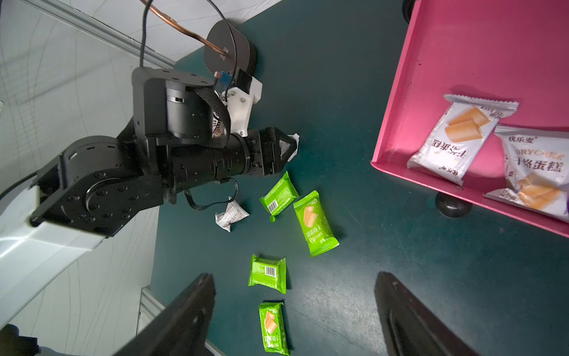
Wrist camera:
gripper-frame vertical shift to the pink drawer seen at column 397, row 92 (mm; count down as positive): -65
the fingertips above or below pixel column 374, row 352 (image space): above
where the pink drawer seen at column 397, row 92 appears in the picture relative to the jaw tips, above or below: above
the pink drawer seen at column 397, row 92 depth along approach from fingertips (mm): 168
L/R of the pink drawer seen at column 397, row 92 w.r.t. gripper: right
